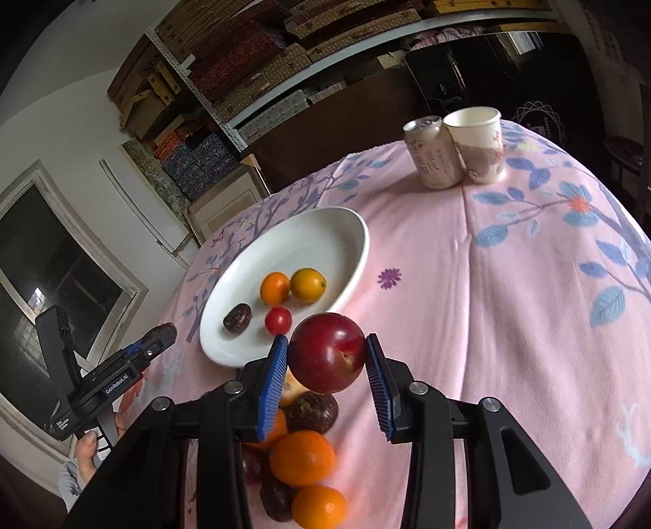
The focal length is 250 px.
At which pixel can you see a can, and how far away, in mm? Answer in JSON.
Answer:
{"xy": [433, 153], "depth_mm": 258}

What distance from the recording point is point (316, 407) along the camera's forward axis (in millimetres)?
170

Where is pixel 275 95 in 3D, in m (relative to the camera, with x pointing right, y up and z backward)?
(-0.240, 0.835, -0.915)

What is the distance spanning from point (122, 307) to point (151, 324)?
0.752 feet

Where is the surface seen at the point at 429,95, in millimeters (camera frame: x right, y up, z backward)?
(399, 714, -735)

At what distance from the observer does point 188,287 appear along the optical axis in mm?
535

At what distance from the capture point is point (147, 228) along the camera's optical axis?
121.3 centimetres

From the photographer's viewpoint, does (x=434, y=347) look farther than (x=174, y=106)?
No

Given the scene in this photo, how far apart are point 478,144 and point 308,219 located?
26.3 cm

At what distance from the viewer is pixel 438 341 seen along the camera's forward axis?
0.569 ft

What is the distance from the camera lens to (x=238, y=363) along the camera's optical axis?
22.0 cm

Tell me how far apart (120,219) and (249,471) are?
60.23 inches

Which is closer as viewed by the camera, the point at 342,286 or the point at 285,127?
the point at 342,286

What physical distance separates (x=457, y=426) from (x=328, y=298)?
0.207m

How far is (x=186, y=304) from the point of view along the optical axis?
1.581 feet

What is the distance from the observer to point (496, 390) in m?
0.123

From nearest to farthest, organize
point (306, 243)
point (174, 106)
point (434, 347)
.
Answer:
point (434, 347) < point (306, 243) < point (174, 106)

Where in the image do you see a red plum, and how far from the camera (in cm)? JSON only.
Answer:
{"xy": [328, 352], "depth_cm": 10.8}

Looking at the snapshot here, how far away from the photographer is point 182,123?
1178 millimetres
